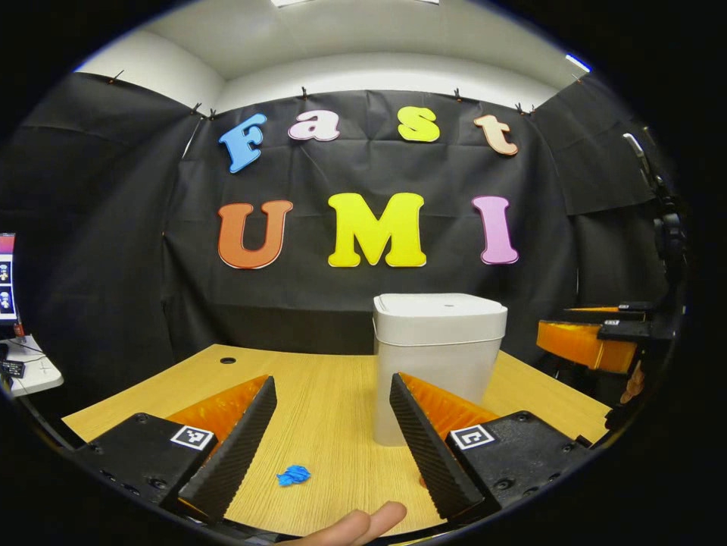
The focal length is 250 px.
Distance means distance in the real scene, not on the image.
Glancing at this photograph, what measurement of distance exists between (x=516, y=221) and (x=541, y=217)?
0.124 meters

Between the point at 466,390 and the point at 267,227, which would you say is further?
the point at 267,227

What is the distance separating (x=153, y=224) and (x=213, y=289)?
412 mm

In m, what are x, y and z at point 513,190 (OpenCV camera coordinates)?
(0.635, -0.389, 0.820)

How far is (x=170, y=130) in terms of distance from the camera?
626 mm

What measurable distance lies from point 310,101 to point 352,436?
54.46 inches

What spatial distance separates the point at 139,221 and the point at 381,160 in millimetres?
986

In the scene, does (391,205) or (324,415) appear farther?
(391,205)

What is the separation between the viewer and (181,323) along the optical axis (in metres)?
0.740

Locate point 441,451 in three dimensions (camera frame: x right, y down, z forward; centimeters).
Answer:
(3.2, 7.5, 6.4)

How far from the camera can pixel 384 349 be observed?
29.2cm

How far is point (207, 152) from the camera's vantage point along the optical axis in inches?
31.11

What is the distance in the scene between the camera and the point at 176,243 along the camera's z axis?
737 mm

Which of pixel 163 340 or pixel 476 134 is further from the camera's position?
pixel 476 134

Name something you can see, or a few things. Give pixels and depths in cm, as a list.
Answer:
- bin [438, 356]: 28.0 cm

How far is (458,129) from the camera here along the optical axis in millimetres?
861

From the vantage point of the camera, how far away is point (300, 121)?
0.834 meters

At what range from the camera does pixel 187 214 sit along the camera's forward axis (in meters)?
0.760
